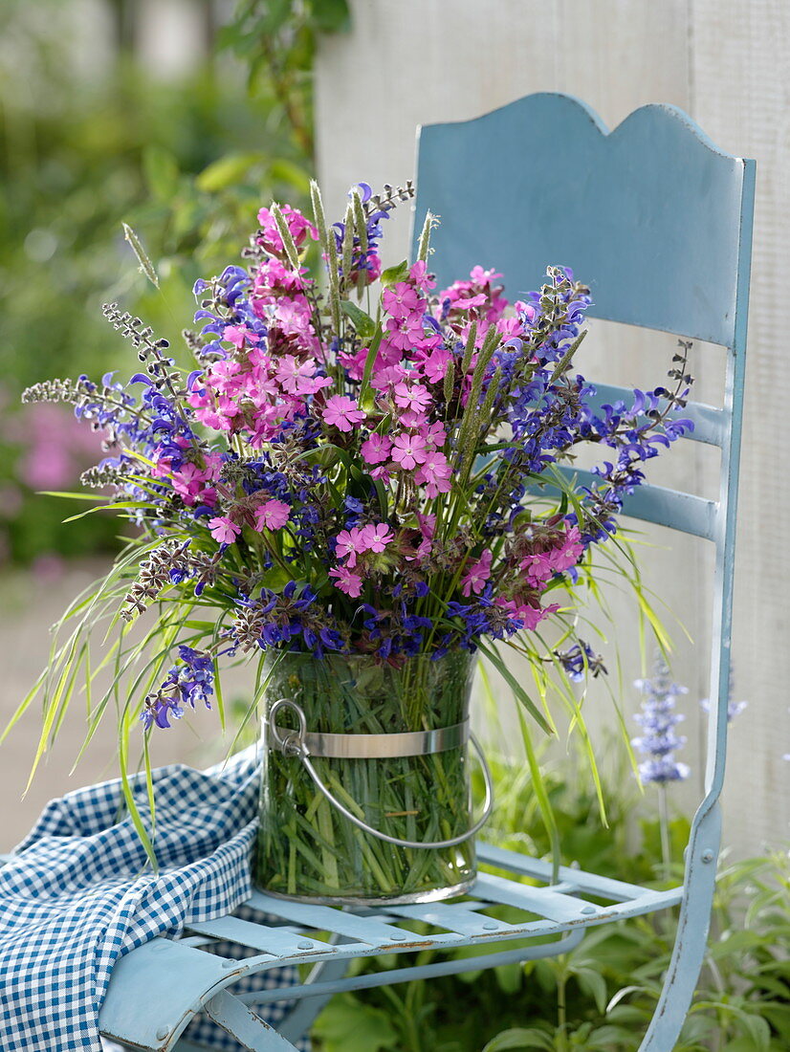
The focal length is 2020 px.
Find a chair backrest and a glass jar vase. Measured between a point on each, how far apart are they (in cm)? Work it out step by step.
Chair backrest: pixel (629, 266), depth ≈ 146.2 cm
Glass jar vase: pixel (365, 779), depth ≈ 134.3 cm
Offset in the image plane ≈ 40.4 cm
Depth offset = 146.2 - 134.3 = 11.9 cm
Straight-line distance = √(offset in the image plane² + depth offset²) = √(40.4² + 11.9²) = 42.1 cm
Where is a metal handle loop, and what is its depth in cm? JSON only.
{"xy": [302, 753], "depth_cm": 134.5}
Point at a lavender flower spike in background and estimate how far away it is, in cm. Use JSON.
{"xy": [660, 727], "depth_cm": 159.7}
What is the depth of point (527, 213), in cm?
155.9
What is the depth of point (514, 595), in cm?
130.6
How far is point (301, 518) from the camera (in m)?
1.295
